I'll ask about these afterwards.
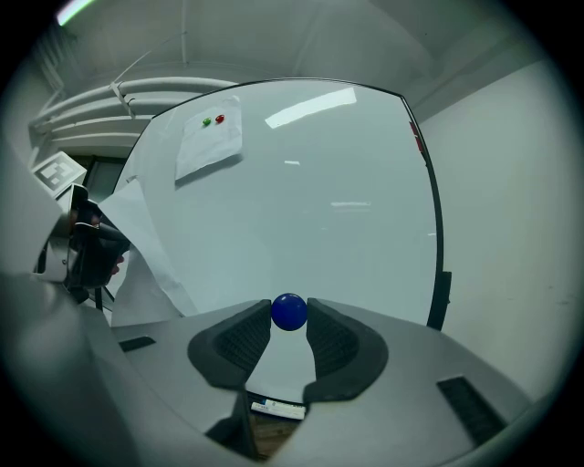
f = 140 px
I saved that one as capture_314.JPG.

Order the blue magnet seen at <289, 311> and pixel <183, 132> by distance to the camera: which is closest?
blue magnet seen at <289, 311>

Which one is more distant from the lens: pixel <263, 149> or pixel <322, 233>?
pixel <263, 149>

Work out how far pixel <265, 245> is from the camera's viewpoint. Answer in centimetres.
23

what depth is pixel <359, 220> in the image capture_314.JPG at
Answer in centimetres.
23

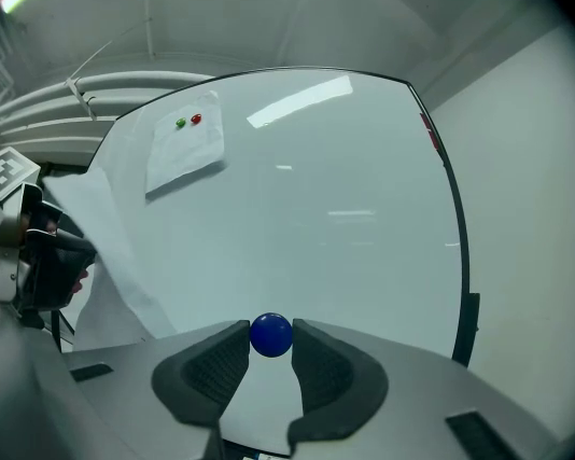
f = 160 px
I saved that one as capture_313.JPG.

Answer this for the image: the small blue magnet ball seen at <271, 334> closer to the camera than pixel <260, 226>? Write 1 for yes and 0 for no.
1

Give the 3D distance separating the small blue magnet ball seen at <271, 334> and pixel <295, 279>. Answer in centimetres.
12

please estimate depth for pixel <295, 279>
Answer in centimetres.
21

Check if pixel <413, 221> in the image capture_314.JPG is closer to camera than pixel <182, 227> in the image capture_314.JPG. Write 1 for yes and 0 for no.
1

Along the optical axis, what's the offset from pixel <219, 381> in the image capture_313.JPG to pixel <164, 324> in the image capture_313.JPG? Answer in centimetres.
14

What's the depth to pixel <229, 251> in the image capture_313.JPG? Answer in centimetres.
23

